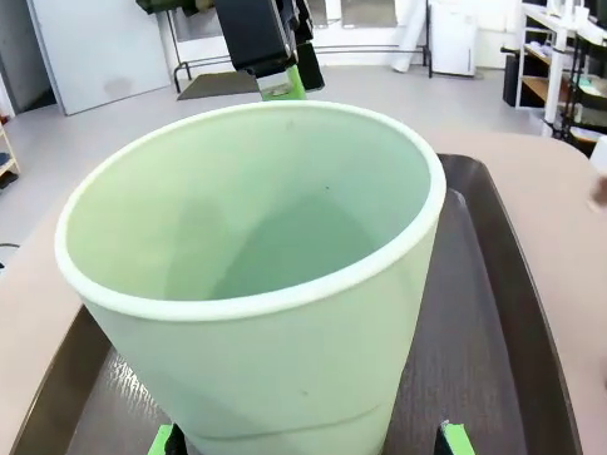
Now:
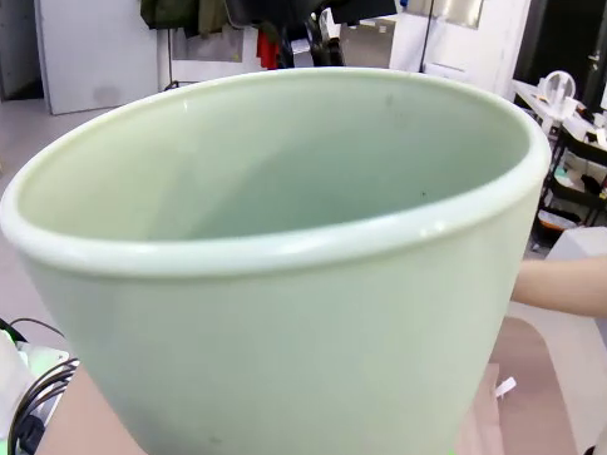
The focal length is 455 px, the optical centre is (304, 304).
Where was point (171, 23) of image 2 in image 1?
[168, 4]
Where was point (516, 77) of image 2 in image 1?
[525, 0]
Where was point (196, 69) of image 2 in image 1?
[202, 47]
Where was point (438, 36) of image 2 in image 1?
out of view
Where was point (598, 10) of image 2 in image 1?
out of view
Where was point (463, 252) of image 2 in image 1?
moved
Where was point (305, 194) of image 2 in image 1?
out of view
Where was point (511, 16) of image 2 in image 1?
out of view
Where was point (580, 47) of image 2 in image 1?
out of view
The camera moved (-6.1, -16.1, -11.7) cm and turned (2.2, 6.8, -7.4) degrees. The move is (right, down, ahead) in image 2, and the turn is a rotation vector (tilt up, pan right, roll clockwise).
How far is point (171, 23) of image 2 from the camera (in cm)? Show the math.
Match in image 1: (168, 4)
Lens distortion: too large to triangulate
Depth ≈ 285.6 cm
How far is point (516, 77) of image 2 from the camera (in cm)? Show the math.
Match in image 1: (525, 0)
Lens distortion: too large to triangulate
Depth ≈ 312.6 cm
